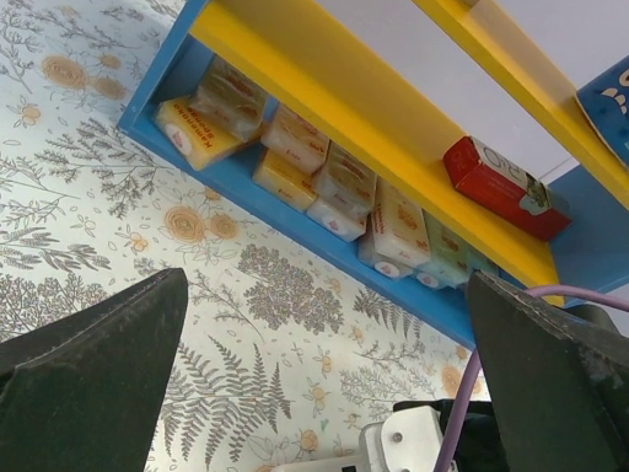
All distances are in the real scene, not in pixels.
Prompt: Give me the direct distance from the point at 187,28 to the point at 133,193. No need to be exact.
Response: Estimated: 150 millimetres.

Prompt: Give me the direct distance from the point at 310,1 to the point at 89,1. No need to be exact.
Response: Estimated: 239 millimetres.

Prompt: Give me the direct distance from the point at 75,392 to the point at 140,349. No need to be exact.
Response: Estimated: 28 millimetres.

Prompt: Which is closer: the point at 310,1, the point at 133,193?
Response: The point at 133,193 is nearer the lens.

